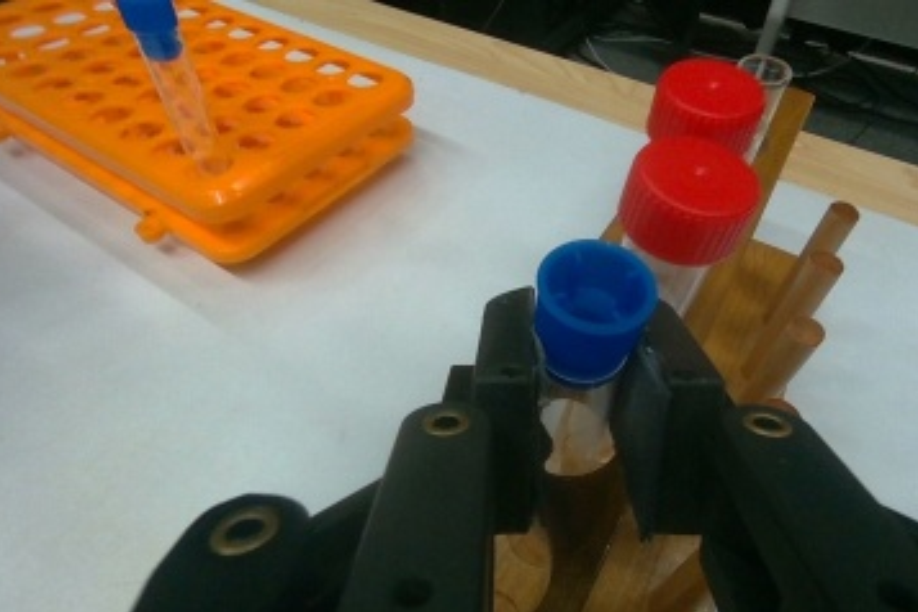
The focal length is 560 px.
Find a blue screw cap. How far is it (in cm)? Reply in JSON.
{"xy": [597, 284], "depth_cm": 8.6}
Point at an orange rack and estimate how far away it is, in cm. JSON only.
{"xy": [304, 104], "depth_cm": 25.5}
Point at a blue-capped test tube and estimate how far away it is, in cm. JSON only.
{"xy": [165, 45], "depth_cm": 18.4}
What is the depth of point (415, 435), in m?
0.068
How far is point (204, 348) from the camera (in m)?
0.223
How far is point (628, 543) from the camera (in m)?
0.163
